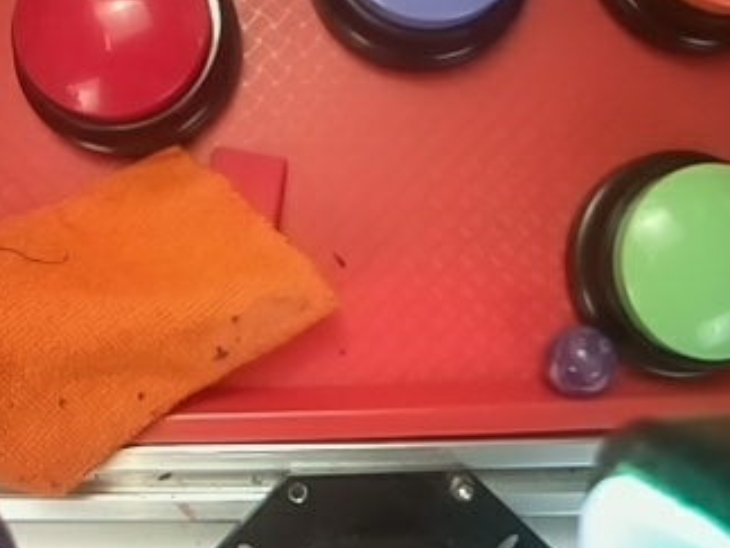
the purple ball grasp width = 2.5 cm.
estimated depth of the red block = 28.4 cm.
the red button depth from viewpoint = 25.9 cm.
range the red button @ (120, 34) to the orange cloth @ (93, 314) = 9.8 cm.
